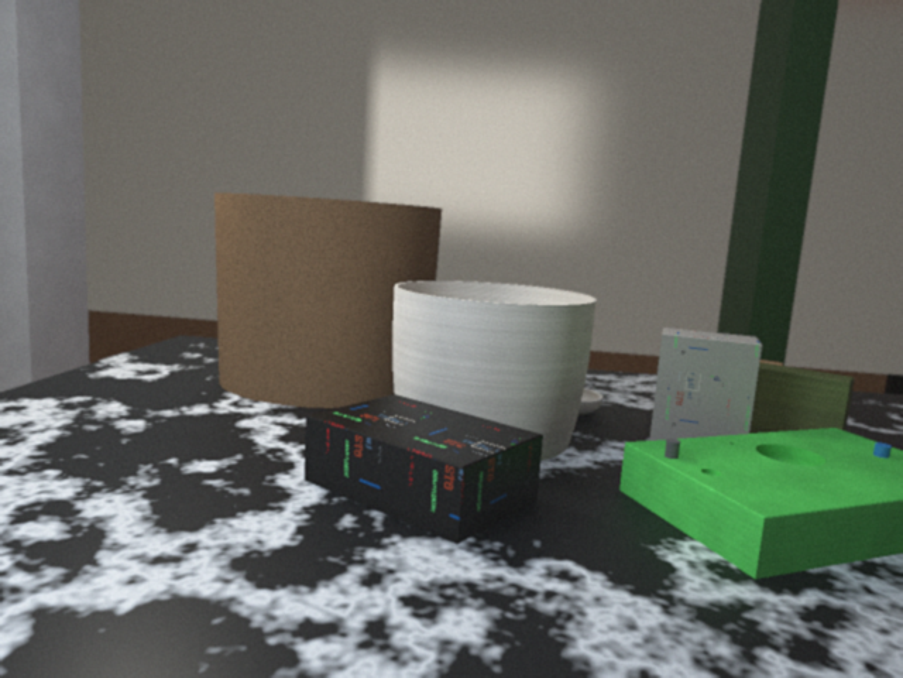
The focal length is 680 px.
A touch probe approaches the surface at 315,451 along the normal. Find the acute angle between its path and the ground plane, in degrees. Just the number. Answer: 0
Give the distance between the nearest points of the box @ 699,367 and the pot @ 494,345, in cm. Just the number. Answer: 4.8
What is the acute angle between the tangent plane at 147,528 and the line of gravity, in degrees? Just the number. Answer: 90
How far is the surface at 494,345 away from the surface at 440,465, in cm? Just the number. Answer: 11.6
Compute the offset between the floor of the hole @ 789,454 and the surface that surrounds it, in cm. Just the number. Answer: 0.9
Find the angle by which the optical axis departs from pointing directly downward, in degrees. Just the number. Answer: 80
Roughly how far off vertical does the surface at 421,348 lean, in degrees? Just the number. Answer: 2
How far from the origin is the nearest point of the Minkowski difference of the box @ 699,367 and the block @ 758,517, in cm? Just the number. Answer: 0.8
